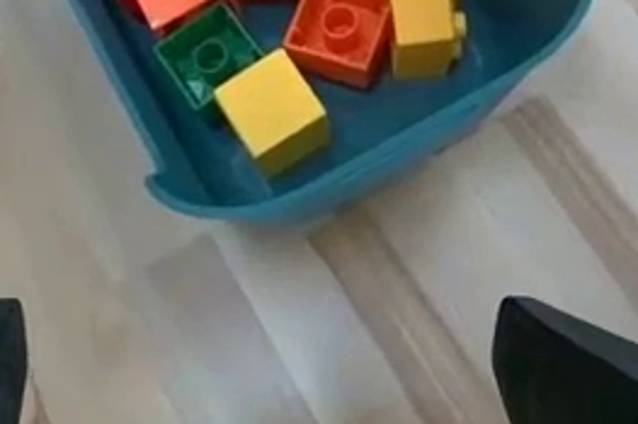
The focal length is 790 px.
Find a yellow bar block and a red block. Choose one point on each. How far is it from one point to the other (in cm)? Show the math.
Yellow bar block: pixel (270, 102), depth ~ 27.6 cm
Red block: pixel (340, 27), depth ~ 29.6 cm
Gap in the image plane ~ 4.2 cm
Depth gap = 29.6 - 27.6 = 2.0 cm
Total distance = sqrt(gap in the image plane**2 + depth gap**2) = sqrt(4.2**2 + 2.0**2) = 4.7 cm
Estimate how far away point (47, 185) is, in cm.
32.4
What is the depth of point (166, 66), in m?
0.303
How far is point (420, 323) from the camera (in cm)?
27.8
